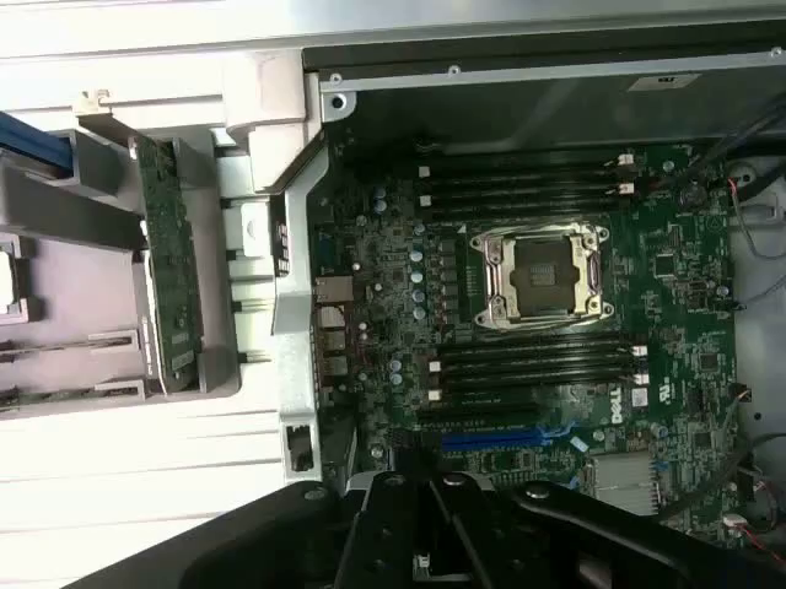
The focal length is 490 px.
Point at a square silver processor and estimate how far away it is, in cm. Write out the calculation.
Position in the image: (542, 266)
Edge pixels: (485, 280), (599, 273)
Span in the image = √((599 − 485)² + (280 − 273)²) = 114 px
Physical span ≈ 8.4 cm
Distance = focal length × physical span ÷ span in the image = 490 × 8.4 ÷ 114 = 36.1 cm
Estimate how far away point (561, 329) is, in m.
0.354
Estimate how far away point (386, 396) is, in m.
0.355
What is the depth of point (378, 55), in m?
0.201
